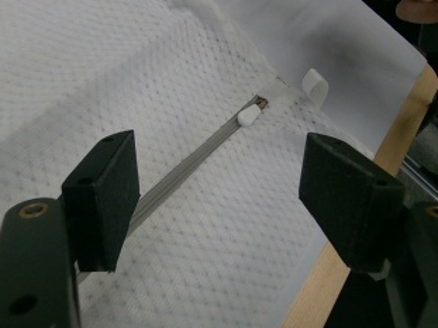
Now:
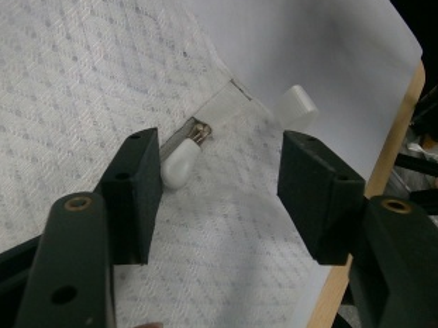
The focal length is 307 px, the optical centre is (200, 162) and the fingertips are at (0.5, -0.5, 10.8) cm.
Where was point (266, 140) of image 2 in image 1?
[302, 108]
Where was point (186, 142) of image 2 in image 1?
[255, 105]
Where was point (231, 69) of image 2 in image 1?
[276, 70]
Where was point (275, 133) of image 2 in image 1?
[306, 103]
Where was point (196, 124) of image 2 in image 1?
[259, 99]
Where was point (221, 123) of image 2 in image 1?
[273, 99]
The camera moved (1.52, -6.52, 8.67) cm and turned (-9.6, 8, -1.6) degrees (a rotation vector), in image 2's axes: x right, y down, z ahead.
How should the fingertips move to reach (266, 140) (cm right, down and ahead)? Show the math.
In image 1: (302, 108)
Lens distortion: small
Without the rotation = (302, 108) rotated by (9.6, -8, 1.6) degrees = (262, 58)
Shift in y = 58 - 140 = -82 px
Pixels from centre = 58 - 162 = -104 px
Depth = (focal length × move down - pixels from centre × move ahead) / shift = (307 × (-6.52) - (-104) × 8.67) / (-82) = (-2001.64 - (-901.68)) / (-82) = -1099.96 / (-82) = 13.4 cm
Right of the camera = (x - centre x) × depth / focal length = (266 - 200) × 13.4 / 307 = 2.9 cm
Down from the camera = (y - centre y) × depth / focal length = (140 - 162) × 13.4 / 307 = -1.0 cm
From the fingertips = (right, down, depth) - fingertips = (2.9, -1.0, 13.4) - (0.5, -0.5, 10.8) = (2.4, -0.5, 2.6) cm
Would the fingertips close on that exact spot? no
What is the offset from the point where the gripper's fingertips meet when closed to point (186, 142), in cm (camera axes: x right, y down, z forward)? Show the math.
In image 1: (255, 105)
Lens distortion: small
Without the rotation = (255, 105) rotated by (9.6, -8, 1.6) degrees = (215, 52)
Shift in y = 52 - 142 = -90 px
Pixels from centre = 52 - 162 = -110 px
Depth = (focal length × move down - pixels from centre × move ahead) / shift = (307 × (-6.52) - (-110) × 8.67) / (-90) = (-2001.64 - (-953.7)) / (-90) = -1047.94 / (-90) = 11.6 cm
Right of the camera = (x - centre x) × depth / focal length = (186 - 200) × 11.6 / 307 = -0.5 cm
Down from the camera = (y - centre y) × depth / focal length = (142 - 162) × 11.6 / 307 = -0.8 cm
From the fingertips = (right, down, depth) - fingertips = (-0.5, -0.8, 11.6) - (0.5, -0.5, 10.8) = (-1.0, -0.3, 0.8) cm
Would the fingertips close on that exact spot? maybe
